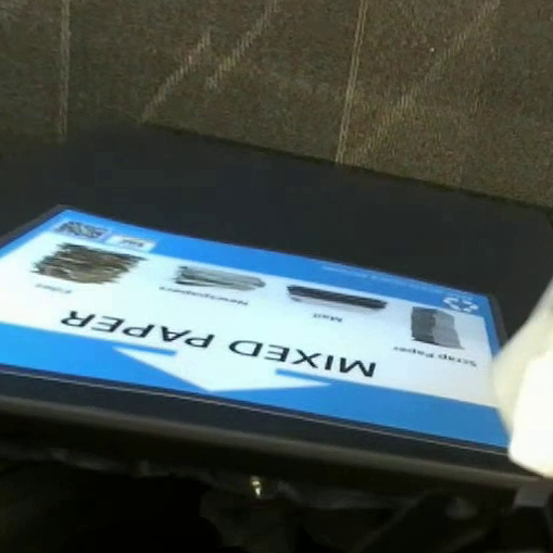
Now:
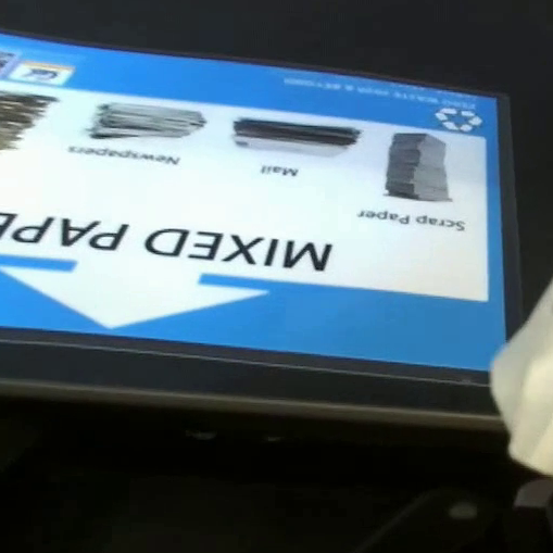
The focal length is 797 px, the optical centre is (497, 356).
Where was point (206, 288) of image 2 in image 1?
[281, 377]
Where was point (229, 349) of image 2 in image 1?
[305, 414]
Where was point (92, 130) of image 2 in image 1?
[176, 279]
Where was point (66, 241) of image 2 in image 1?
[166, 339]
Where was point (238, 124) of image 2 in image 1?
[291, 288]
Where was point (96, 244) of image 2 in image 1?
[190, 343]
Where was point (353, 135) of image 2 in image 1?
[382, 304]
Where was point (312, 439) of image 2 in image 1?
[367, 490]
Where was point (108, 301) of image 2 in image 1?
[205, 376]
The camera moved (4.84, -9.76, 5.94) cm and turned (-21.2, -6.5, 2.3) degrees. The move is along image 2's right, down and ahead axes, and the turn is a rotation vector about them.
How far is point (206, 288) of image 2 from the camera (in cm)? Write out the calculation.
In image 1: (281, 377)
Lens distortion: small
With the camera's turn undone = (281, 377) rotated by (21.2, 6.5, -2.3) degrees = (362, 81)
Disparity in y = 81 - 288 = -207 px
Pixels from centre = 81 - 356 = -275 px
Depth = (focal length * move down - pixels from centre * move ahead) / disparity = (797 * (-9.76) - (-275) * 5.94) / (-207) = (-7778.72 - (-1633.5)) / (-207) = -6145.22 / (-207) = 29.7 cm
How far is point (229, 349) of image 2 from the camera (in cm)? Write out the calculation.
In image 1: (305, 414)
Lens distortion: small
With the camera's turn undone = (305, 414) rotated by (21.2, 6.5, -2.3) degrees = (390, 120)
Disparity in y = 120 - 349 = -229 px
Pixels from centre = 120 - 356 = -236 px
Depth = (focal length * move down - pixels from centre * move ahead) / disparity = (797 * (-9.76) - (-236) * 5.94) / (-229) = (-7778.72 - (-1401.84)) / (-229) = -6376.88 / (-229) = 27.8 cm
